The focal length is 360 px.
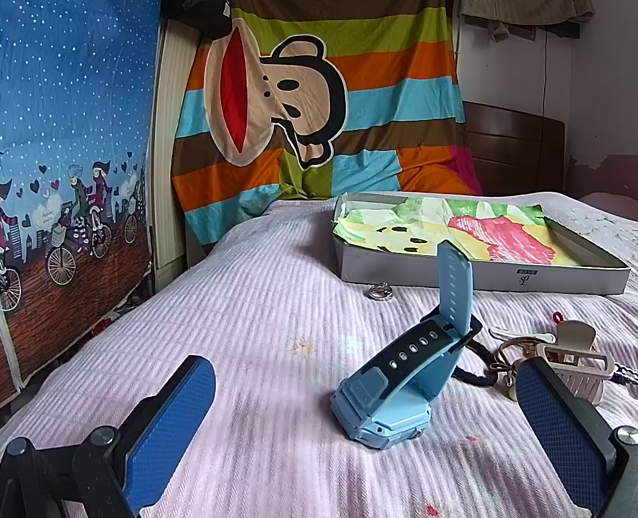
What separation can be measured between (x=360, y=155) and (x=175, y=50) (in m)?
0.89

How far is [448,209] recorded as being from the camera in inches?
20.52

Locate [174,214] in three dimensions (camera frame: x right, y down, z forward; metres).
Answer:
(-0.611, -0.184, 1.413)

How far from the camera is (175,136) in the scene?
52.56 inches

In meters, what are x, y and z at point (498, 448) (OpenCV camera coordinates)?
(0.084, 0.094, 0.142)

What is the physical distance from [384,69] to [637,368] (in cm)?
163.4

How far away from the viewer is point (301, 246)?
1.186ft

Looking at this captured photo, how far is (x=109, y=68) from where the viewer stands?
766mm

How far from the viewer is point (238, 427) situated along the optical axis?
0.477ft

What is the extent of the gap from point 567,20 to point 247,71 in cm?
173.1

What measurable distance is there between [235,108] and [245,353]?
4.504ft

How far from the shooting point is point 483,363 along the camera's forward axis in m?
0.22

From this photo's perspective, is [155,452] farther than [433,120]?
No

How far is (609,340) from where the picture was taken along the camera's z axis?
0.22 m

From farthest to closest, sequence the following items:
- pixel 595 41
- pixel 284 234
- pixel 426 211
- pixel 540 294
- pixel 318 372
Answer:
pixel 595 41 → pixel 426 211 → pixel 284 234 → pixel 540 294 → pixel 318 372

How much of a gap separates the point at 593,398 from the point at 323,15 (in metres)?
1.83

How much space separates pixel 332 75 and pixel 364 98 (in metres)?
0.19

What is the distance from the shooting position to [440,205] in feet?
1.72

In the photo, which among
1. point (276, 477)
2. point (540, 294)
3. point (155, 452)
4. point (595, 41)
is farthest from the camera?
point (595, 41)

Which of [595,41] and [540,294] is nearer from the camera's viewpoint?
[540,294]

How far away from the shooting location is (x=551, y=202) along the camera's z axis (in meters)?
0.58

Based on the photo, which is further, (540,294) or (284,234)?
(284,234)

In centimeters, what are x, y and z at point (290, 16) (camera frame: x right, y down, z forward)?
(-17.6, -117.2, 145.8)
